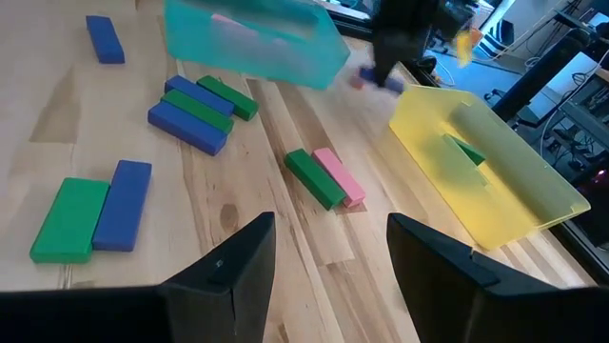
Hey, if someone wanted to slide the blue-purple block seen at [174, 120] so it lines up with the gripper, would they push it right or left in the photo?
right

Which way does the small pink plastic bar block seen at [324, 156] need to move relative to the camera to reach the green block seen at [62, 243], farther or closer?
closer

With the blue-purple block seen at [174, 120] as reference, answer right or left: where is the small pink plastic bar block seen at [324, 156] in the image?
right

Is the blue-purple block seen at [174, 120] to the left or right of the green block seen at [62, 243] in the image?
right

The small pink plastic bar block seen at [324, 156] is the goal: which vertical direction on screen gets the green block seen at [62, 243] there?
up

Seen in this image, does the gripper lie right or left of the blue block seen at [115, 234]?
right

